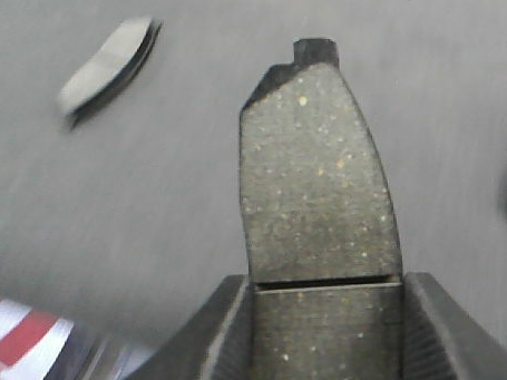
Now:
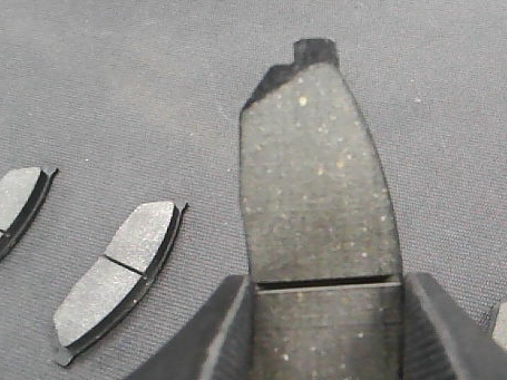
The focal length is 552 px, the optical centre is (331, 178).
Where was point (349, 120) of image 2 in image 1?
moved
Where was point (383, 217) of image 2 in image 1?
moved
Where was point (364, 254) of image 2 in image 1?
moved
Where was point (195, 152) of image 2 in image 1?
[274, 9]
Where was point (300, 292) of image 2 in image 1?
moved
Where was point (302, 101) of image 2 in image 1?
moved
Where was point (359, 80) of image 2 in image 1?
out of view
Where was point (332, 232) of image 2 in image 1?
moved
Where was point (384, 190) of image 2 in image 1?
moved
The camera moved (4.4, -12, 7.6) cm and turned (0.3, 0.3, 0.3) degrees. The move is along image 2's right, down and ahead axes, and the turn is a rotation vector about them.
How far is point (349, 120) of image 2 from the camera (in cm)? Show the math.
Same point in image 1: it moved, so can't triangulate
Estimated depth ≈ 12.3 cm
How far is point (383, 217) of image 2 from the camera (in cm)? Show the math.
Same point in image 1: it moved, so can't triangulate
Estimated depth ≈ 12.1 cm
